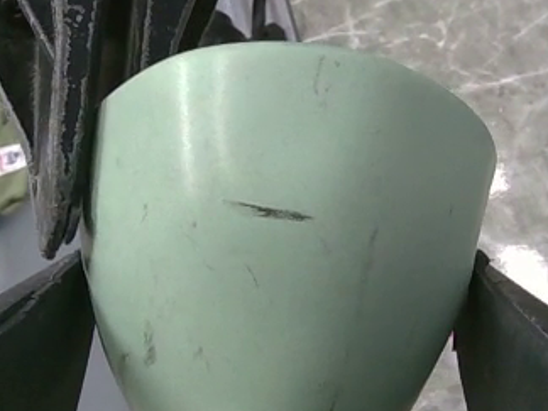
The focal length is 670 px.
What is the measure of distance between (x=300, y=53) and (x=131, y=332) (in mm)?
54

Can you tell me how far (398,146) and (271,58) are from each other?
2.5 cm

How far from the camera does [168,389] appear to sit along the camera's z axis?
11.0cm

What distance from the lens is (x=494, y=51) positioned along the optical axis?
0.479 metres

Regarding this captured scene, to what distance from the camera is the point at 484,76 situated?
18.90 inches

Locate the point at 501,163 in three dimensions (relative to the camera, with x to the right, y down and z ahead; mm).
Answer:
(158, -29, 454)

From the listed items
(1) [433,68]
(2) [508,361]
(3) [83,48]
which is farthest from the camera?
(1) [433,68]

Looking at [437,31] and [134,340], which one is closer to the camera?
[134,340]

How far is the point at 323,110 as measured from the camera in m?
0.104

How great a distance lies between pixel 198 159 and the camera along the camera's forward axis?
0.342ft

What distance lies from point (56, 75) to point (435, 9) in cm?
45.6

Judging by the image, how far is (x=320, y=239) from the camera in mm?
103

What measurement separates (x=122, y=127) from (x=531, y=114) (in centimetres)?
39.5

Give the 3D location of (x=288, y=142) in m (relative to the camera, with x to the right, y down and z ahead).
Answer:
(0.002, -0.010, 0.103)

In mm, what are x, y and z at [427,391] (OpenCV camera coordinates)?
(103, 125, 446)

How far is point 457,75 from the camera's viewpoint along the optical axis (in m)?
0.495

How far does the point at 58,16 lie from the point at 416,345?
0.285ft

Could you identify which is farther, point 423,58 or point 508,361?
point 423,58

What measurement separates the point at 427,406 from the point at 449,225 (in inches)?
14.24

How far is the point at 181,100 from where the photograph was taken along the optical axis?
0.351 ft

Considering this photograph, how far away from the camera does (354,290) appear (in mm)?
105

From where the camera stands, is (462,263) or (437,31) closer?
(462,263)

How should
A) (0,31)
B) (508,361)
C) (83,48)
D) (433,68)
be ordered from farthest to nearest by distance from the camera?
(433,68) > (0,31) > (83,48) > (508,361)
